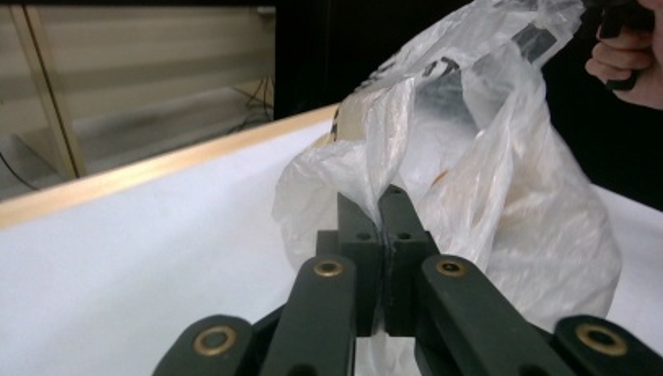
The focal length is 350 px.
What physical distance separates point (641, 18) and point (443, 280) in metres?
0.398

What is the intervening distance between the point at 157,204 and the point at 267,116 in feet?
5.995

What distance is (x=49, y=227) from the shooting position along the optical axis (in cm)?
32.3

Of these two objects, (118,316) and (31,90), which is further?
(31,90)

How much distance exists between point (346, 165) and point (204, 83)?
1.777 m

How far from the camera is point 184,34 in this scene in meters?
1.519

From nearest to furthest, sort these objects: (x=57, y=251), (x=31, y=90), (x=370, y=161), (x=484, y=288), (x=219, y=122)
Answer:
(x=484, y=288) < (x=370, y=161) < (x=57, y=251) < (x=31, y=90) < (x=219, y=122)

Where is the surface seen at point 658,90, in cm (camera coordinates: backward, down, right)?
(-34.2, -9.6, 32.2)

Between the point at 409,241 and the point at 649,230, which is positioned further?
the point at 649,230

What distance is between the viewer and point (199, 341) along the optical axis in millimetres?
55

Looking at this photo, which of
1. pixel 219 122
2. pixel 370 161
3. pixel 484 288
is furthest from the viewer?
pixel 219 122

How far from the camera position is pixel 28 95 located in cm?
118.7

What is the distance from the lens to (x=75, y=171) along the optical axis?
4.654 feet

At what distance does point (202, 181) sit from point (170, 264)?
0.423 ft

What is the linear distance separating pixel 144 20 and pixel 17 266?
4.523 ft

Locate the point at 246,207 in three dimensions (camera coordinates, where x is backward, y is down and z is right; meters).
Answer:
(-0.389, 0.021, -0.093)

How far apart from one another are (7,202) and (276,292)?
0.303 meters

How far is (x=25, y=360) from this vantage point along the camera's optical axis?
0.757 feet

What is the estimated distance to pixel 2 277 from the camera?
0.905ft

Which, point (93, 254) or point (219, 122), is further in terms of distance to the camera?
point (219, 122)

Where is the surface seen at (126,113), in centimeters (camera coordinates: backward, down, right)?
(-184.3, -39.0, -106.7)

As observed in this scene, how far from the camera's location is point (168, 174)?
0.413 m

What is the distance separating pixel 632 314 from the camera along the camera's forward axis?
1.131 feet
